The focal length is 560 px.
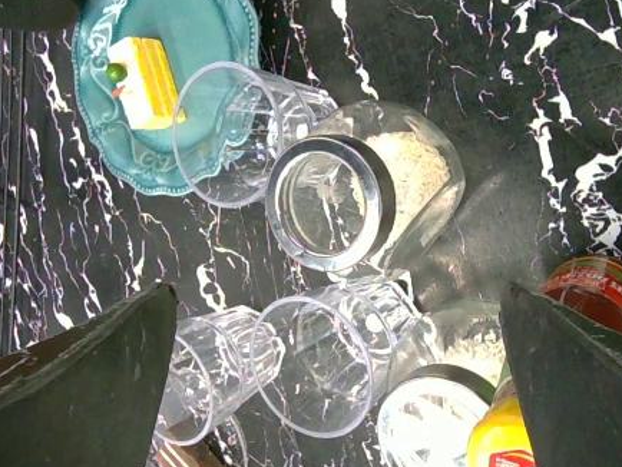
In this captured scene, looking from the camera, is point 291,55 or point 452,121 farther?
point 291,55

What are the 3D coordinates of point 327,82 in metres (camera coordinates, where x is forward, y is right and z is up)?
(0.386, 0.012, 0.104)

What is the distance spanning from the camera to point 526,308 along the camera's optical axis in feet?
0.41

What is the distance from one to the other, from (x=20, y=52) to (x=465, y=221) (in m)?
0.48

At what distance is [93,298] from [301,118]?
341 mm

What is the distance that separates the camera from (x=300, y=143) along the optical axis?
0.28m

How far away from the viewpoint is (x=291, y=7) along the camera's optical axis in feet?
1.29

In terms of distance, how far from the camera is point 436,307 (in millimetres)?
367

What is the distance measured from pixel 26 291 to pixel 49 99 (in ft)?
0.71

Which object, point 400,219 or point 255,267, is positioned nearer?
point 400,219

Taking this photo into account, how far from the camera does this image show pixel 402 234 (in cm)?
28.2

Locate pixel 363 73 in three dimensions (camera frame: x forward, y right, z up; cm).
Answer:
(37.0, 3.5, 10.6)

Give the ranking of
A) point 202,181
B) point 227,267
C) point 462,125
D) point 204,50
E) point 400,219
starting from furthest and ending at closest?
point 227,267, point 204,50, point 202,181, point 462,125, point 400,219

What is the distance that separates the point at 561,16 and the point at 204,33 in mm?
255

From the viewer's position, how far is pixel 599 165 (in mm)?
300

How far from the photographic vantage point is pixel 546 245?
0.32m

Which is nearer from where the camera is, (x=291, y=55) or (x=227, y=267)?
(x=291, y=55)

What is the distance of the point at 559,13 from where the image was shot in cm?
29.9

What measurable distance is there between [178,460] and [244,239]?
207mm

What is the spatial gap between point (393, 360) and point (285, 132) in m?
0.15

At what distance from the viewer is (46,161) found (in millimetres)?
576

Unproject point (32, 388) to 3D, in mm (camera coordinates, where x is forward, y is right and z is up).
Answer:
(84, -40, -23)

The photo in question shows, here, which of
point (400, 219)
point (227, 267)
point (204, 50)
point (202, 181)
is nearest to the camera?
point (400, 219)
